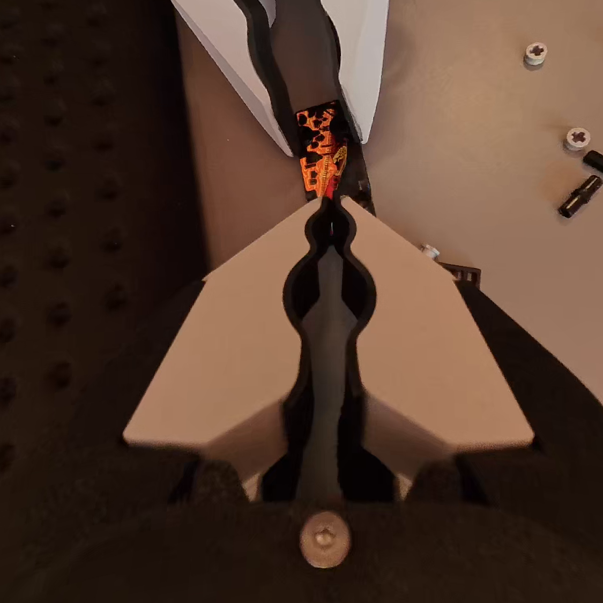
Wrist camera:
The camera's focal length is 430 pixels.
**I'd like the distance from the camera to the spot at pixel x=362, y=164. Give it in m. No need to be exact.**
0.16 meters

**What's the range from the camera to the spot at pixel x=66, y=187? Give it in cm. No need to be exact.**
17 centimeters

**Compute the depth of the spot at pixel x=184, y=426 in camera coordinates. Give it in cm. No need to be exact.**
7 centimeters

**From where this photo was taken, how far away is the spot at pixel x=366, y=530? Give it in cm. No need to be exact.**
5 centimeters

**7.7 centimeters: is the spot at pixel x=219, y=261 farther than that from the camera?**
yep

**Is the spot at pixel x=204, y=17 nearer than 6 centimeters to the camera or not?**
nope

